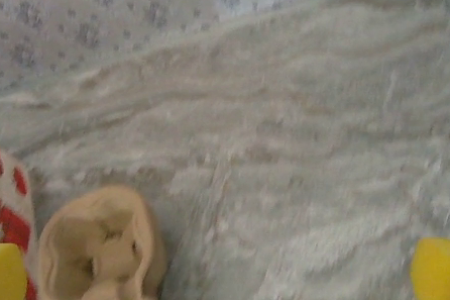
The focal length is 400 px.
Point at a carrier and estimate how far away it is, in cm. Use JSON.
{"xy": [102, 272], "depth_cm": 37.5}
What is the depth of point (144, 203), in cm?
36.3
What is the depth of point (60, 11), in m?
0.578
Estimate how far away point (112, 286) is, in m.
0.316
